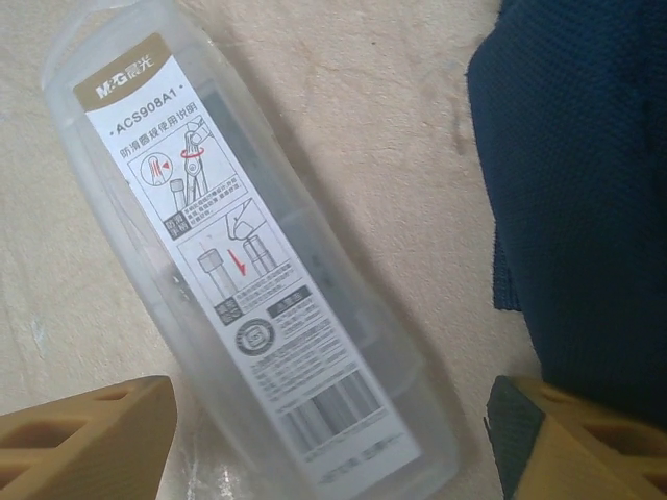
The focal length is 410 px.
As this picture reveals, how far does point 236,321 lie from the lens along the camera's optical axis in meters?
0.094

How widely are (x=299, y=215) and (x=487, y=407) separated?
0.066 metres

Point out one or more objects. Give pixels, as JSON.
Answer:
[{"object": "clear plastic case", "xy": [240, 260]}]

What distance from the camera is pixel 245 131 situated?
0.097 meters

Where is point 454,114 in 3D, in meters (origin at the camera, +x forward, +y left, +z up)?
(0.104, -0.031, 0.034)

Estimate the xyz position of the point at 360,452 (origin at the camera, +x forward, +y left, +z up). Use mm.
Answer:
(93, -7, -47)

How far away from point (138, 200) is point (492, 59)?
85 mm

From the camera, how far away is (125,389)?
8.2 cm

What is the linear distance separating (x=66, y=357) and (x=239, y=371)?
5.3cm

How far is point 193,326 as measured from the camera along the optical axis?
9.6 cm

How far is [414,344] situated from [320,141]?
0.057 m

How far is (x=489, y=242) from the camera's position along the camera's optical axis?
0.333 ft

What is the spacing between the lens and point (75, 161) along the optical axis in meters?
0.101

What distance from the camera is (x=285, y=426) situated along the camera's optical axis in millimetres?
94

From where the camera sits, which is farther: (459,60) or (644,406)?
(459,60)

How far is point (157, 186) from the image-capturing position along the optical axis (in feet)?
0.317
